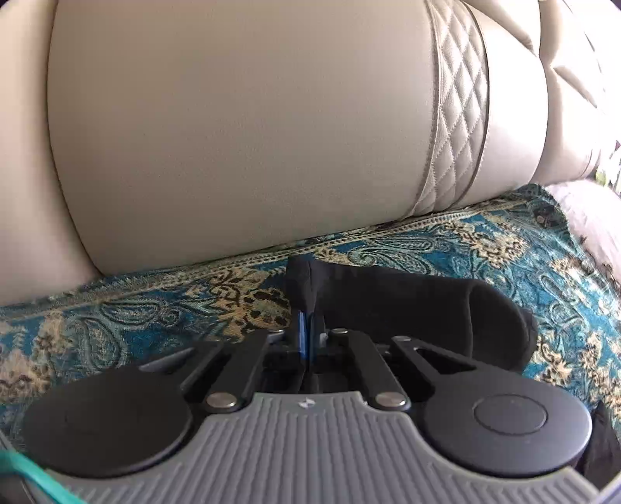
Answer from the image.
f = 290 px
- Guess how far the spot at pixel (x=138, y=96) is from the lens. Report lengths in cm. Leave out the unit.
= 14.8
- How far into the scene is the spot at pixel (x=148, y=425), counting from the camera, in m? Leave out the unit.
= 0.043
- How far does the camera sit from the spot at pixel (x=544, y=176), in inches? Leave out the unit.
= 17.0
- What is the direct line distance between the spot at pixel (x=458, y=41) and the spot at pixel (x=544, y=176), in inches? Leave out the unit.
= 16.2
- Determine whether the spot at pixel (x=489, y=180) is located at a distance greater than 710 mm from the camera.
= No.
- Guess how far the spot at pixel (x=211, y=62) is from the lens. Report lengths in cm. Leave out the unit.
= 15.2
